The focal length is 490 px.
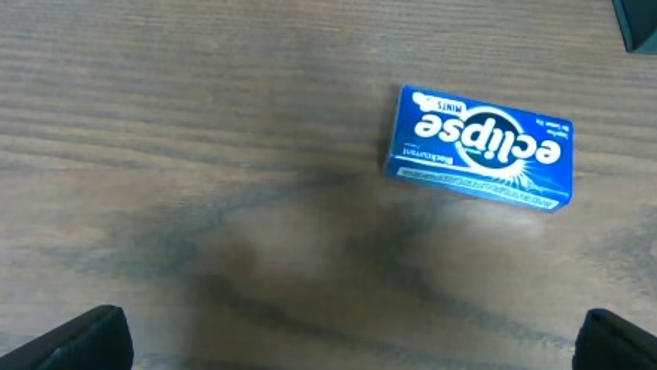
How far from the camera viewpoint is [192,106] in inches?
8.75

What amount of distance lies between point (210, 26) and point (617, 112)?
20.6 cm

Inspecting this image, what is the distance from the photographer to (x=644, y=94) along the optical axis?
235mm

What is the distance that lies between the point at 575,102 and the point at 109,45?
22.8 centimetres

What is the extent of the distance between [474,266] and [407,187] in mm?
44

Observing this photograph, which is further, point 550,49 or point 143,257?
point 550,49

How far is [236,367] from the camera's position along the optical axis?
185mm

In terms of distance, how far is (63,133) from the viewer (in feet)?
0.705

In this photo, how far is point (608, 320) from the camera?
0.085 meters

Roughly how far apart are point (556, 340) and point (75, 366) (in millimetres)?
175

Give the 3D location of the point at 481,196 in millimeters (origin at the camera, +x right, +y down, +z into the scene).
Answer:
(67, 5, 207)

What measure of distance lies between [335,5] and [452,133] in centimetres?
9.9

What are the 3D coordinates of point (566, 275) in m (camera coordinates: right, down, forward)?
(0.101, 0.038, 0.201)

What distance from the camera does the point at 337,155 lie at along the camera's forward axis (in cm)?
21.6

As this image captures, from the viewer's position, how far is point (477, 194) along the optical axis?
0.680 ft

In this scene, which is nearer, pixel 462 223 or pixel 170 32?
pixel 462 223

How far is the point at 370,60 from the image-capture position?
235mm

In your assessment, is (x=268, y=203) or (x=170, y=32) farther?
(x=170, y=32)

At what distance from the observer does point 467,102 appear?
203 mm

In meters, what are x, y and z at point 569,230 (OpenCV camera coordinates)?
(0.106, 0.020, 0.208)
